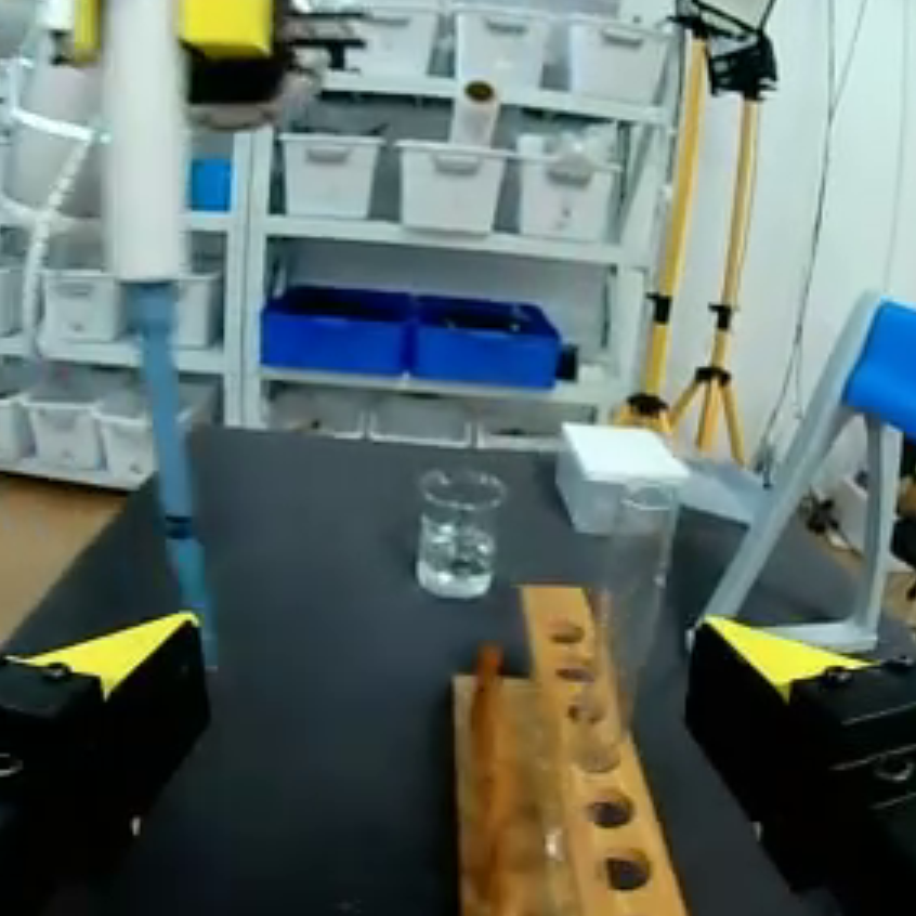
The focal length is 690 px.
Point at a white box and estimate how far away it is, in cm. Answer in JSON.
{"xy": [326, 164], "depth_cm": 181.1}
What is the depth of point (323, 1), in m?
2.137
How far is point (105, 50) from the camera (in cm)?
15.7
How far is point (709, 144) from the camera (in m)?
2.273
